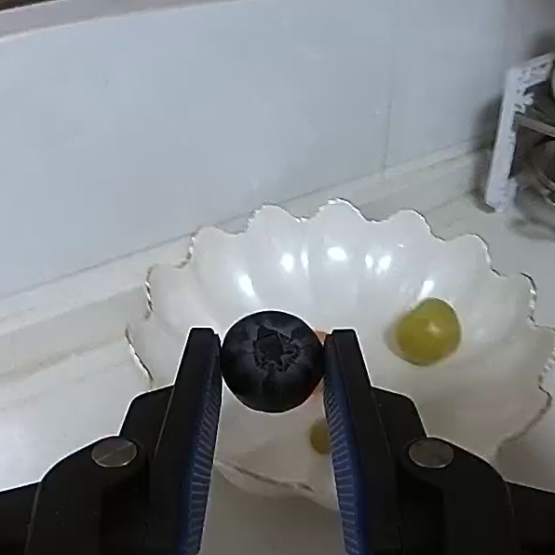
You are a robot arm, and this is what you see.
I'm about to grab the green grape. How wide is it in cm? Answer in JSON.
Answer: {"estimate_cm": 5.2}
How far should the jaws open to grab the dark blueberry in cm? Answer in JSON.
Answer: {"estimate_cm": 2.3}
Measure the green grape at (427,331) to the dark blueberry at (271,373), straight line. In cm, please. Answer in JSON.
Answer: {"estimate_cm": 29.8}
